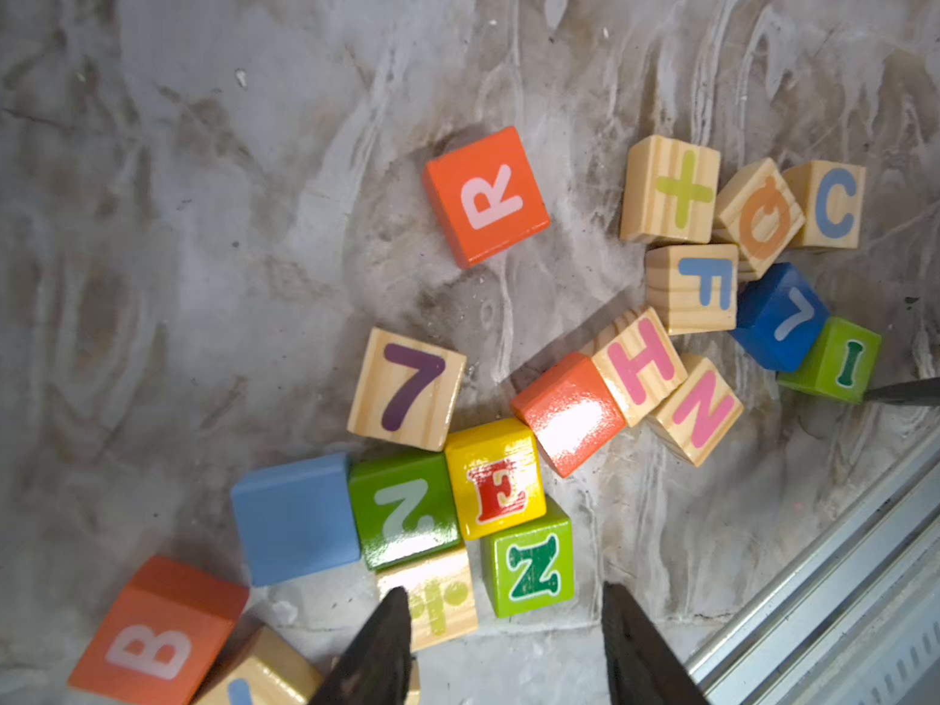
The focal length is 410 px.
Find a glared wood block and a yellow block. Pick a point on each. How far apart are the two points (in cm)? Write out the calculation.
Glared wood block: pixel (673, 169), depth ≈ 13.9 cm
Yellow block: pixel (492, 454), depth ≈ 12.8 cm
Gap across the image ≈ 10.8 cm
Depth gap = 13.9 - 12.8 = 1.1 cm
Total distance = √(gap across the image² + depth gap²) = √(10.8² + 1.1²) = 10.9 cm
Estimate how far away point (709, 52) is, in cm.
15.3
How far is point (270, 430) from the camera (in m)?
0.127
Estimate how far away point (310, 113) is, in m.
0.119
